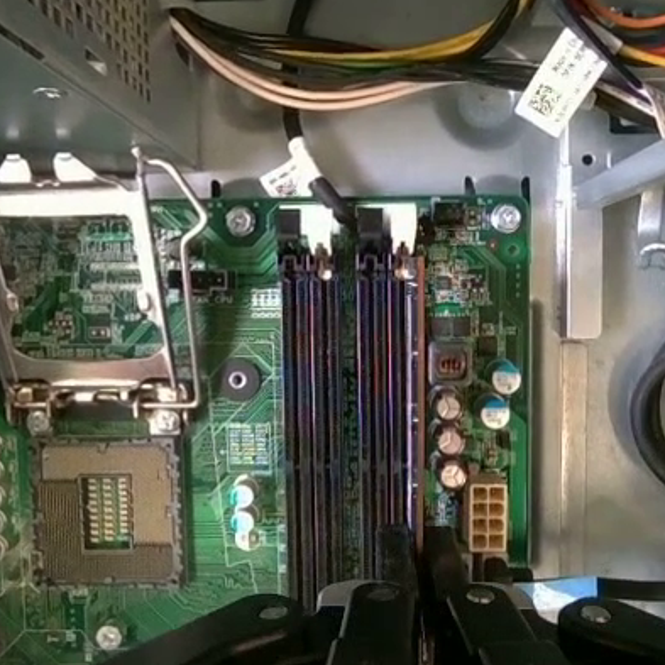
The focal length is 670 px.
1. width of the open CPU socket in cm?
around 3.9 cm
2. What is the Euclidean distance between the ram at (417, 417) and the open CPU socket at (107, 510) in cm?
around 9.1 cm
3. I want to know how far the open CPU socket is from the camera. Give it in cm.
around 18.6 cm
